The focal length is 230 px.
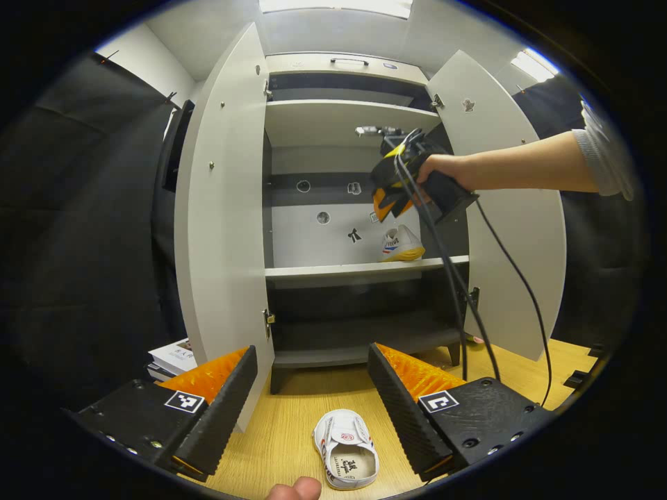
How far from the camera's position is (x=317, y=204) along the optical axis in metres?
0.67

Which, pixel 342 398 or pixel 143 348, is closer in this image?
pixel 342 398

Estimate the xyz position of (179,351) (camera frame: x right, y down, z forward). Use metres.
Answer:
(-0.342, 0.259, 0.360)

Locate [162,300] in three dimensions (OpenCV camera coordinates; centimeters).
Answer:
(-66.5, 22.4, 66.0)

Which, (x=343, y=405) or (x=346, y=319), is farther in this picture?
(x=346, y=319)

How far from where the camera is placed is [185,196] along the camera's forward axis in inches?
5.27

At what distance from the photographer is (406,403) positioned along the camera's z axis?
7.1 cm

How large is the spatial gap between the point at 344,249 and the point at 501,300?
0.47 m

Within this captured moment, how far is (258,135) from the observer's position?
0.35m

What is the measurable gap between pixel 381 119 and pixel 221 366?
64.7 cm

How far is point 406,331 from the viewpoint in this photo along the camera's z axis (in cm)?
47.2

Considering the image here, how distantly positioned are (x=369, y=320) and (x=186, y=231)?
1.756ft

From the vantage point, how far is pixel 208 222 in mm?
169

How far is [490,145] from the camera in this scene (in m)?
0.30

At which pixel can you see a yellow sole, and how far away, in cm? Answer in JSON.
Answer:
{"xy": [406, 255], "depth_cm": 40.7}

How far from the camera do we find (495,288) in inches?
13.49

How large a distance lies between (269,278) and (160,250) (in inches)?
24.60

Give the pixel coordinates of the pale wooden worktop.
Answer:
(286,423)
